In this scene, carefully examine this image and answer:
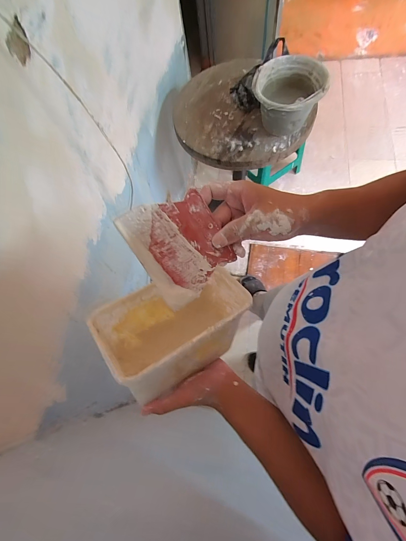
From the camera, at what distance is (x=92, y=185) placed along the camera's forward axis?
0.725 m

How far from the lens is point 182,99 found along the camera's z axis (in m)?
1.409

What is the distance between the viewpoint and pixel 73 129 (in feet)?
2.071

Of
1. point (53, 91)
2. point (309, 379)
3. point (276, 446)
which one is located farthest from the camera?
point (53, 91)

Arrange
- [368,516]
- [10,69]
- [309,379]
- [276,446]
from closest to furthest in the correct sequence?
[368,516] < [309,379] < [276,446] < [10,69]

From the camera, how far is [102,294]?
2.569 feet

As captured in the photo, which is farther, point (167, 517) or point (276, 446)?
point (167, 517)

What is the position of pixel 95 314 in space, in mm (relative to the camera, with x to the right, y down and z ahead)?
(-136, 56, 316)

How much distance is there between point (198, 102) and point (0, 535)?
4.620 ft

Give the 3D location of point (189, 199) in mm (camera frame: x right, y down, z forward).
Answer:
(-17, -85, 302)

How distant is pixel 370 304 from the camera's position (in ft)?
0.722

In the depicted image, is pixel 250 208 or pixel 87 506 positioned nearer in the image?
pixel 250 208

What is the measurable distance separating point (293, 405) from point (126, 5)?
1521 millimetres

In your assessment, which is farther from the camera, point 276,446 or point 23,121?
point 23,121

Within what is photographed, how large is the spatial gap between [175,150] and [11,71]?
4.512 feet

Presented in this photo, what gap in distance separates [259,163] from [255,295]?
71.7 cm

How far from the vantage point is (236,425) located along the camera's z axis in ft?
1.172

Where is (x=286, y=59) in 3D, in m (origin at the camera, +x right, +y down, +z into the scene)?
(0.297, -0.755, 0.892)

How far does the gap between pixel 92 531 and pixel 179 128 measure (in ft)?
3.948

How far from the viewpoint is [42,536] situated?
1.084 ft

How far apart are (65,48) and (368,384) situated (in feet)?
2.742

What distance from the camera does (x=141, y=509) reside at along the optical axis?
1.320 feet

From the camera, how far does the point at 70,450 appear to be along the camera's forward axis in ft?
1.822
